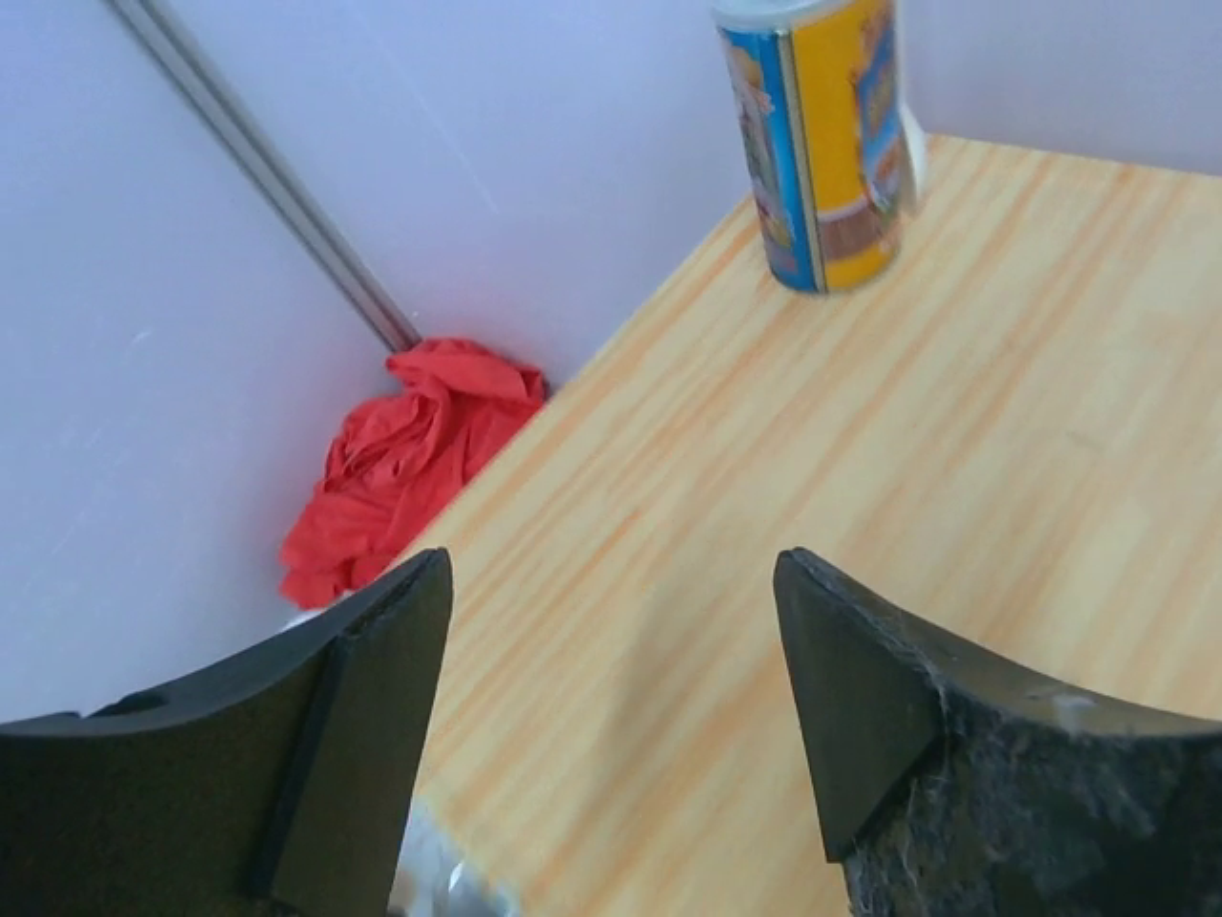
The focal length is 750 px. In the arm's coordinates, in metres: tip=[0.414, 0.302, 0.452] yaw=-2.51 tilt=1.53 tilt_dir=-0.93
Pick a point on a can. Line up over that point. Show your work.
Can: at (812, 62)
Going straight down, the gripper lands at: (751, 758)
Offset right in the picture ≈ 0.069 m
Offset up in the picture ≈ 0.202 m
Picture right, in the arm's axes = (cos(yaw), sin(yaw)) = (cos(-2.51), sin(-2.51)) = (-0.807, -0.590)
Picture up, in the arm's axes = (-sin(yaw), cos(yaw)) = (0.590, -0.807)
Move = offset right × picture right + offset up × picture up = 0.069 × (-0.807, -0.590) + 0.202 × (0.590, -0.807) = (0.063, -0.204) m
Target = tip + move = (0.414, 0.302) + (0.063, -0.204) = (0.477, 0.098) m
Length of the move = √(0.063² + (-0.204)²) = 0.214 m
Lined up before the move (within 0.02 m)? 0.214 ≥ 0.02, so no
